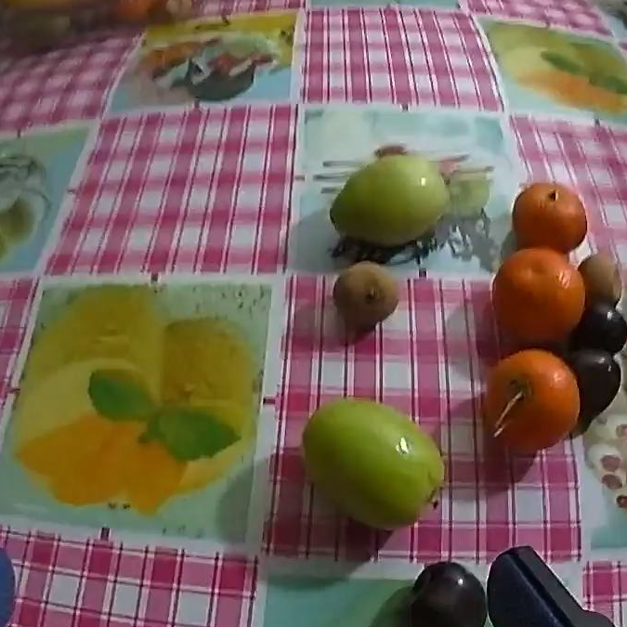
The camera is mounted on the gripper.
Which side of the photo is the orange seen at <538, 289> on, left or right? Right.
If the arm must stay on the far side of the green fruit seen at <367, 456> from the dark fruit seen at <599, 331>, which side of the green fruit seen at <367, 456> should it be on, left or right? Left.
To shift a zoomed-in viewing window from the orange seen at <538, 289> over to the green fruit seen at <367, 456>, would the window move left or right? Left.
